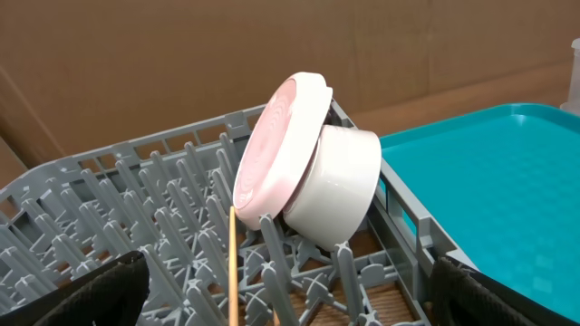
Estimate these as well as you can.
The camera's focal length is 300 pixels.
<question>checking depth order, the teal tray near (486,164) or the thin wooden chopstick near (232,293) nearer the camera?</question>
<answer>The thin wooden chopstick.</answer>
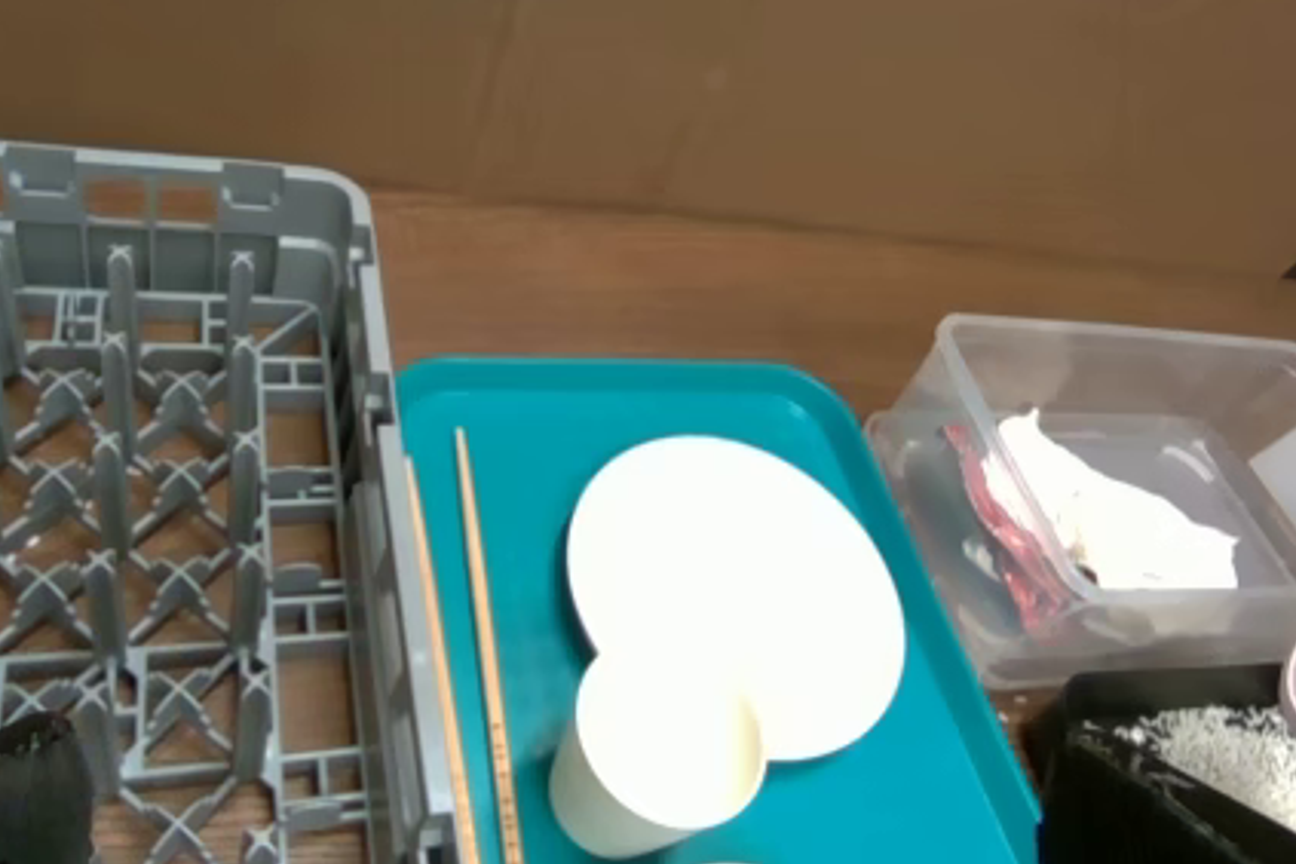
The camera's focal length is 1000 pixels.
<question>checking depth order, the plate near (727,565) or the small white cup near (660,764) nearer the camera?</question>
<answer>The small white cup.</answer>
